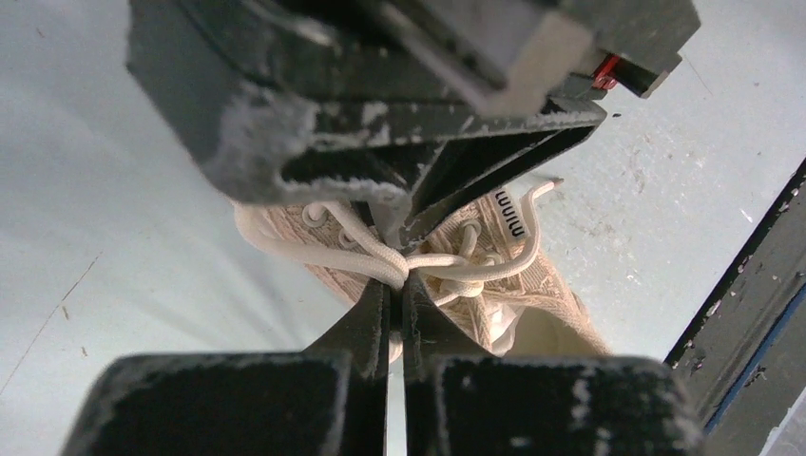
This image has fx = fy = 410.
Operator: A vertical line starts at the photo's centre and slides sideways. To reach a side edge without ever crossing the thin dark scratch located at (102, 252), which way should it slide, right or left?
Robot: Right.
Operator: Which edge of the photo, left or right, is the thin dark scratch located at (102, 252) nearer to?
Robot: Left.
